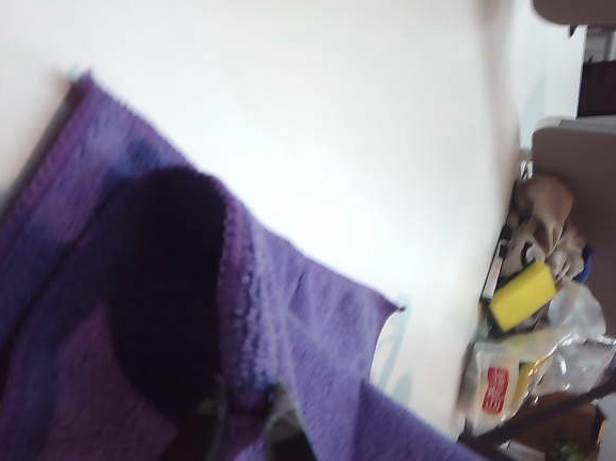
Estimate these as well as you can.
Prompt: If the end effector travels 2.3 centimetres straight along where it's pointed, does it stop short of the cloth at x=128, y=289? Format: JSON
Response: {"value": true}

Prompt: How much do the fingers need to go left or right to get in line with the cloth at x=128, y=289 (cm)? Roughly is fine. Format: JSON Use signs: + is right.
Response: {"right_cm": -4}

